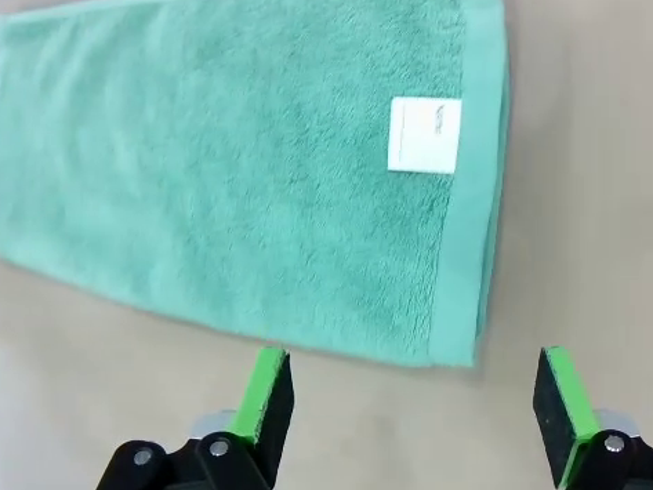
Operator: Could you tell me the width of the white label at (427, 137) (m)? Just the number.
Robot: 0.031
